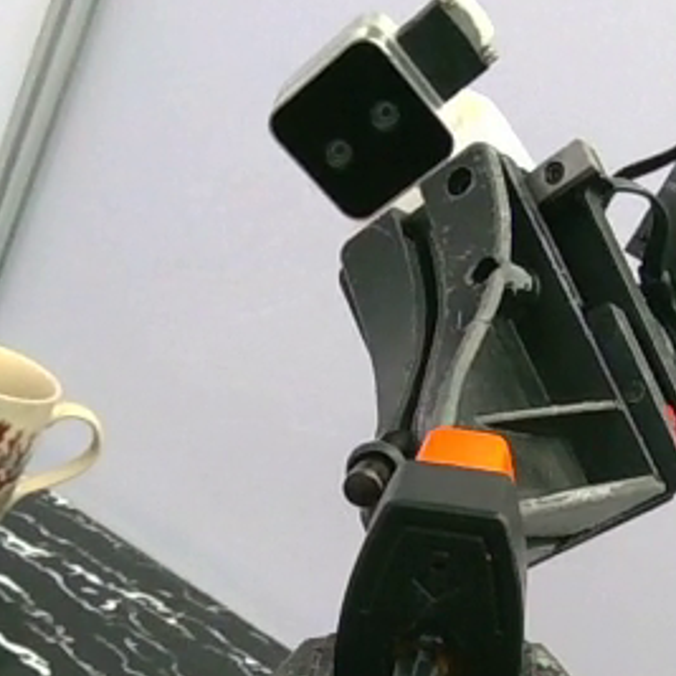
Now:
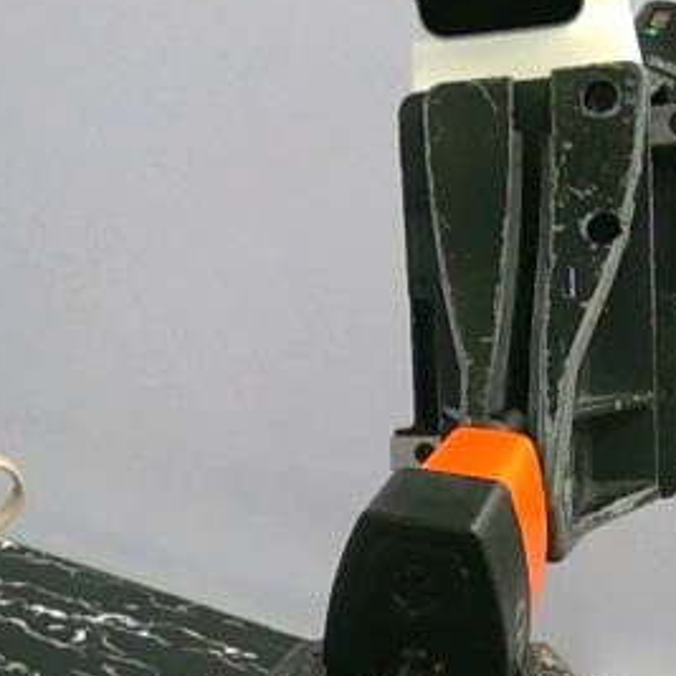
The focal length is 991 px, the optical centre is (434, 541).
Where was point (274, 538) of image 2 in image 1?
[319, 567]
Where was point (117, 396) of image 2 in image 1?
[209, 392]
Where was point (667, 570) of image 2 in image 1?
out of view
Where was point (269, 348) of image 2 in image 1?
[368, 383]
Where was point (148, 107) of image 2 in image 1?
hidden
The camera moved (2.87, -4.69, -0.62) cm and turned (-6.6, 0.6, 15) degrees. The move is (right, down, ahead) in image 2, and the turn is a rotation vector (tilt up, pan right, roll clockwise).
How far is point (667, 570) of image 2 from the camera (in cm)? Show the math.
Same point in image 1: out of view, so can't triangulate
Depth by eye ~ 85.9 cm
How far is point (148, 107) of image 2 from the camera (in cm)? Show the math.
Same point in image 1: hidden, so can't triangulate
Depth by eye ~ 77.5 cm
